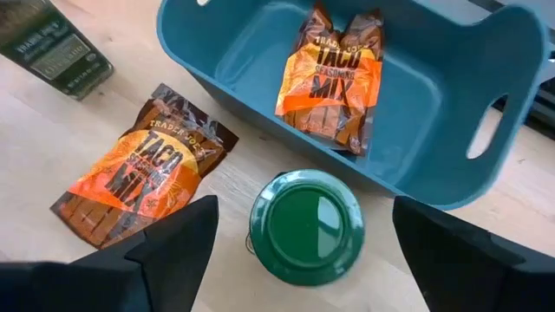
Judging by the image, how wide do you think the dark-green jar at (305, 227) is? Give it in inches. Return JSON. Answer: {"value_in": 1.7}
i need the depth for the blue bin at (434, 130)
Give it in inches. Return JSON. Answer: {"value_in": 8.5}
